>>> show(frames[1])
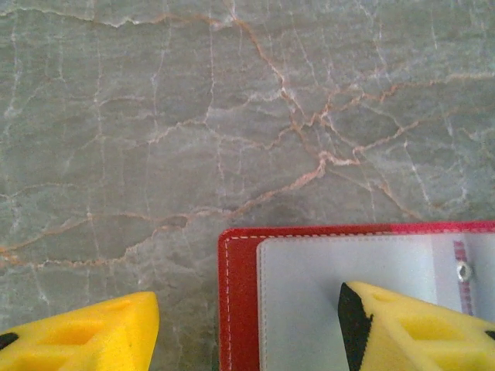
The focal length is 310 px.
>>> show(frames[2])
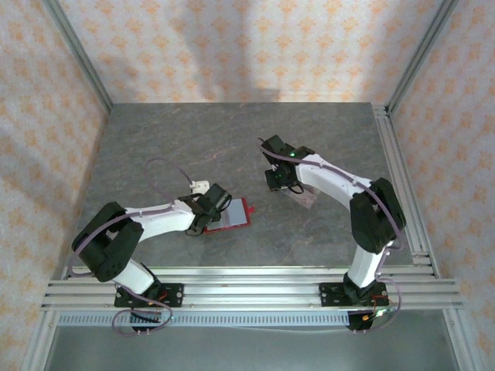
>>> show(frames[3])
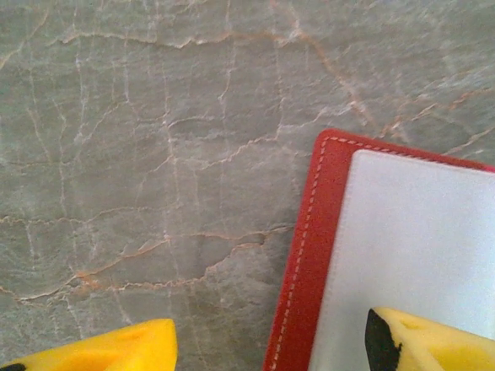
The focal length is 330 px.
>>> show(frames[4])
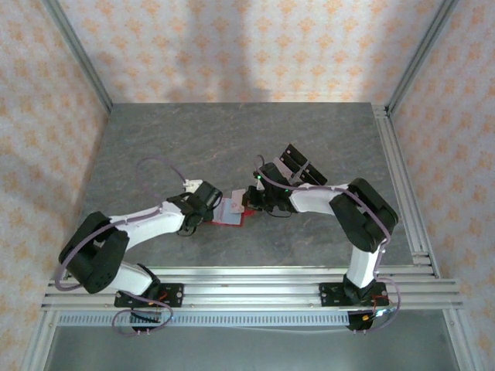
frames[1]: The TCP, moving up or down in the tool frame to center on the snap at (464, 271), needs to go 0.4 cm up.
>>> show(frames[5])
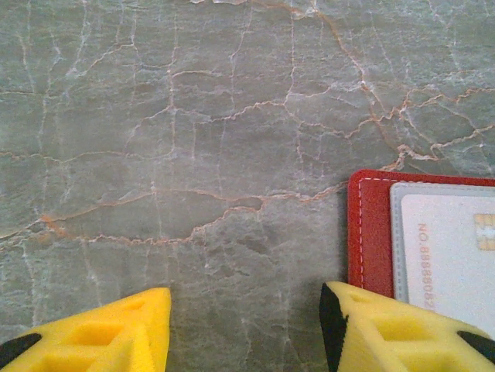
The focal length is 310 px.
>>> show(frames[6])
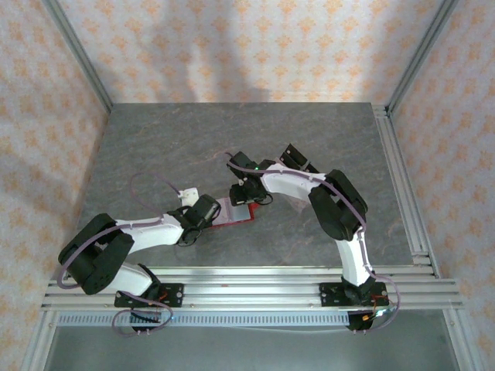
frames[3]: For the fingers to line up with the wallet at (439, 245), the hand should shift 5.5 cm right.
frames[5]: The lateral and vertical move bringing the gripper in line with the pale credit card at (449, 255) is 6.2 cm right and 1.2 cm up.
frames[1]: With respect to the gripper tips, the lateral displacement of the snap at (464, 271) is 7.1 cm right.
